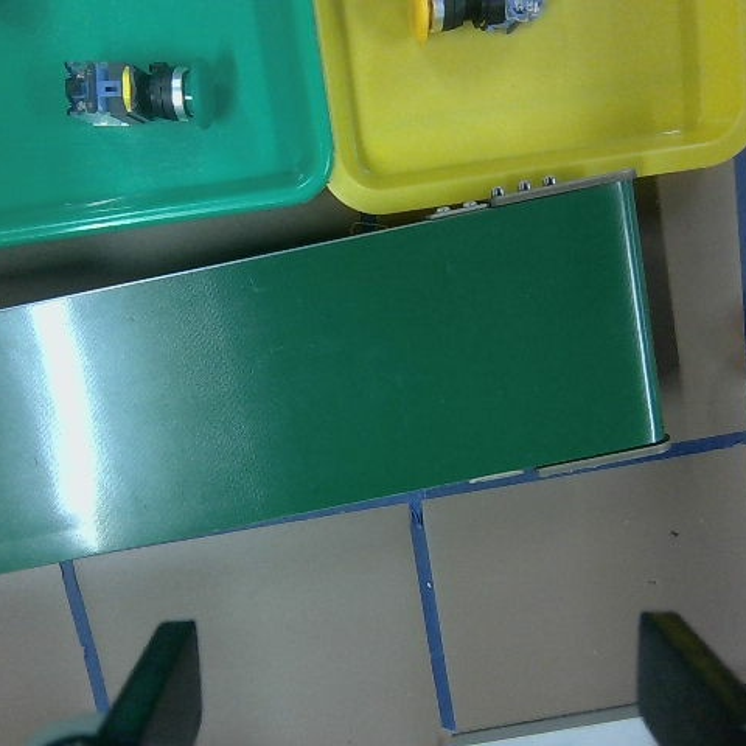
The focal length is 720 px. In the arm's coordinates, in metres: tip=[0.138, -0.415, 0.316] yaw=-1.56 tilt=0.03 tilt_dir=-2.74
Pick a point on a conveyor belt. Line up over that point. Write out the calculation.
Conveyor belt: pixel (62, 421)
Spot straight below the gripper: (378, 415)
Offset right in the image ≈ -0.179 m
Offset up in the image ≈ 0.001 m
Image right, in the arm's axes = (cos(yaw), sin(yaw)) = (cos(-1.56), sin(-1.56)) = (0.011, -1.000)
Image up, in the arm's axes = (-sin(yaw), cos(yaw)) = (1.000, 0.011)
Move = offset right × image right + offset up × image up = -0.179 × (0.011, -1.000) + 0.001 × (1.000, 0.011) = (-0.001, 0.179) m
Target = tip + move = (0.138, -0.415) + (-0.001, 0.179) = (0.137, -0.236) m
Length of the move = √((-0.001)² + 0.179²) = 0.179 m
Already lined up (within 0.02 m)? 0.179 ≥ 0.02, so no
